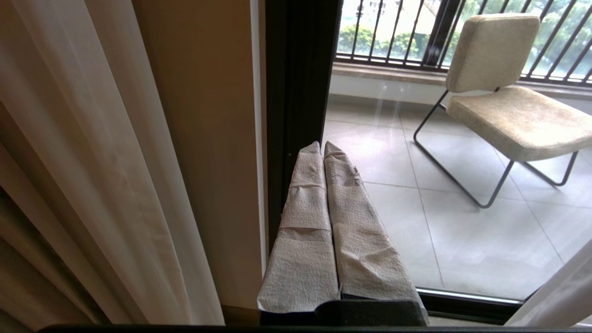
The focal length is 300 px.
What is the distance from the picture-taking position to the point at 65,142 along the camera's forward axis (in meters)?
0.398

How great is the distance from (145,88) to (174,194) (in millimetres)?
201

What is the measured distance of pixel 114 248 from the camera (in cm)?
53.9

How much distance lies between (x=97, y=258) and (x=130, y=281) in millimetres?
83

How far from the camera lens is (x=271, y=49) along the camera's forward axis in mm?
517

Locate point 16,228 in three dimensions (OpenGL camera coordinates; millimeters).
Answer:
(-470, -85, -493)

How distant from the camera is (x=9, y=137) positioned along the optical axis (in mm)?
422

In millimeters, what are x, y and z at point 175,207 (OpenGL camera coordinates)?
(-228, -59, -557)

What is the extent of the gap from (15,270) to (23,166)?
26.9 cm

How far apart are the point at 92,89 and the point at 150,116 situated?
8.3cm

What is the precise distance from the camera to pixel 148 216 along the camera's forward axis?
519 millimetres

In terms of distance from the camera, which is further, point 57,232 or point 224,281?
point 224,281

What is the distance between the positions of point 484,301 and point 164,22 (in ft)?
4.484

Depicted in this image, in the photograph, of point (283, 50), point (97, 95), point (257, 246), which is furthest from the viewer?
point (257, 246)

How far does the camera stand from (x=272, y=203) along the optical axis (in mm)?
794

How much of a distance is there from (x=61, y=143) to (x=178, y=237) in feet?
0.920

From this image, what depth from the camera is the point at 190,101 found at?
50.1 centimetres

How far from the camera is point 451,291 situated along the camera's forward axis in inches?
48.67

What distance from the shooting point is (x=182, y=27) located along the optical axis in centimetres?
42.1

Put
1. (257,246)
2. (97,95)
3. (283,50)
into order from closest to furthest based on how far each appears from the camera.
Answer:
(97,95)
(283,50)
(257,246)

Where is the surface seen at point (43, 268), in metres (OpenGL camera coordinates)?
(-0.489, -0.176, -0.570)

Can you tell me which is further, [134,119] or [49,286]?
[49,286]
